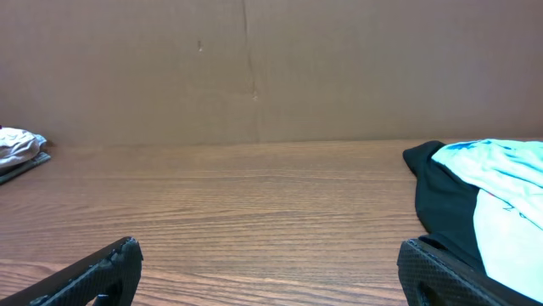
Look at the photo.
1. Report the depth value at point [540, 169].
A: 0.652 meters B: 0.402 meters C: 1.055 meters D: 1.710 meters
B
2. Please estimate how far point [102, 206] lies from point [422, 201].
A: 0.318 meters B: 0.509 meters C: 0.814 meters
B
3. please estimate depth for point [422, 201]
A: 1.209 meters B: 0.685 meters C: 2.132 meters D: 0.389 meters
D
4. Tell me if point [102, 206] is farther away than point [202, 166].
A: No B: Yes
A
